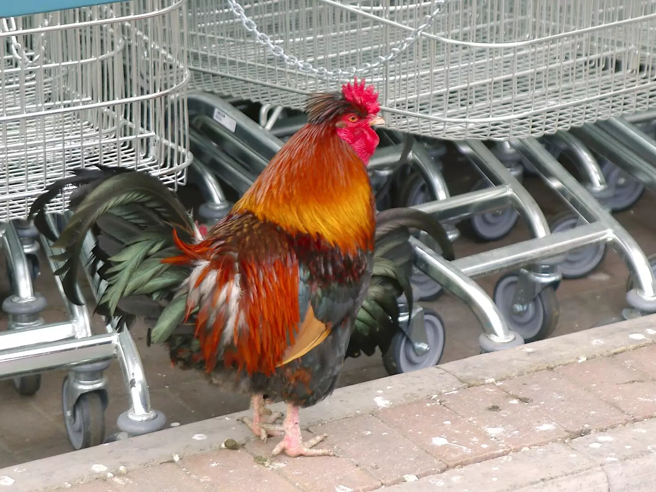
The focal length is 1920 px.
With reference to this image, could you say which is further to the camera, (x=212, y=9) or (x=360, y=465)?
(x=212, y=9)

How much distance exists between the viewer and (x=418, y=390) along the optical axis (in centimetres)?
490

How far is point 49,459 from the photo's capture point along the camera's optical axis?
14.2 ft

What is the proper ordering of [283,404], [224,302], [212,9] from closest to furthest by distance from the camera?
[224,302] → [283,404] → [212,9]

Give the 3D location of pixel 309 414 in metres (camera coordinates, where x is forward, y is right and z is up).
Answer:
(4.75, -0.05, -0.42)

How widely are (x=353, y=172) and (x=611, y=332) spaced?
150 cm

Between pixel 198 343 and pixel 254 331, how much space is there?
166 mm

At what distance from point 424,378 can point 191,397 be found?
0.99 metres

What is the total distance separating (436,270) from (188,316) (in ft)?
4.76

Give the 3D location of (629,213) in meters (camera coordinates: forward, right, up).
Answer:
(8.25, 1.30, 0.14)

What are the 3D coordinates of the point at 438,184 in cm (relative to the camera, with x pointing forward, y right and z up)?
(663, 38, 21)

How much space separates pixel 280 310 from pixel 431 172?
2.56 metres

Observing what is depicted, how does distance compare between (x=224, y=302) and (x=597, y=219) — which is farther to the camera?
(x=597, y=219)

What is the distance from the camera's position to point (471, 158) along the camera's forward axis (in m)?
6.67

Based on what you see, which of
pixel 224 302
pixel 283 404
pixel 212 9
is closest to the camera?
pixel 224 302

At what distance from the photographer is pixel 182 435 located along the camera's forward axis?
454 centimetres

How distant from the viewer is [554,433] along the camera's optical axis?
4589 mm

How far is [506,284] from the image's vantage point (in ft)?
20.7

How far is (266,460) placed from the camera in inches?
173

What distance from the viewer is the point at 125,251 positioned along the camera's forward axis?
4261 millimetres

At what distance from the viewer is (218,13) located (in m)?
6.22

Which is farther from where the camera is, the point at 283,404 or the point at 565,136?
the point at 565,136

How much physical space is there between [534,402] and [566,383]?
20cm
